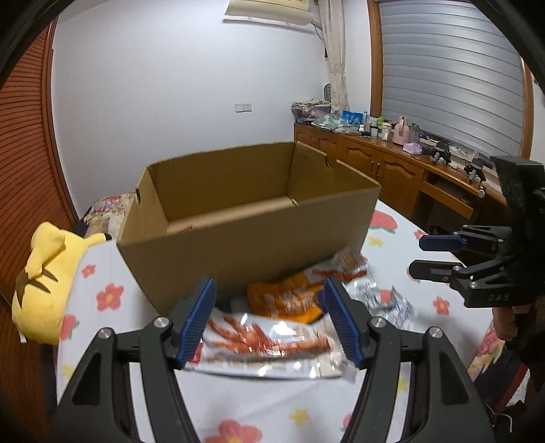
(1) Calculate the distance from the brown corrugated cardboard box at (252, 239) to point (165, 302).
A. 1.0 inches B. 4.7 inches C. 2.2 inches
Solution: B. 4.7 inches
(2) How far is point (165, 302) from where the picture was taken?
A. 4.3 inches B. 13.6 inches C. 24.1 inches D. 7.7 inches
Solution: D. 7.7 inches
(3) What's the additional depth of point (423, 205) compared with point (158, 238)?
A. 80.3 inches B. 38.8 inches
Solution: B. 38.8 inches
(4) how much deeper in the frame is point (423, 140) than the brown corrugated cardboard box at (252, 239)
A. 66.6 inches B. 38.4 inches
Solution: B. 38.4 inches
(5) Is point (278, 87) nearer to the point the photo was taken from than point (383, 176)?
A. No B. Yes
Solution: A. No
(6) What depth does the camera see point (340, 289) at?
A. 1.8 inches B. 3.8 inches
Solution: B. 3.8 inches
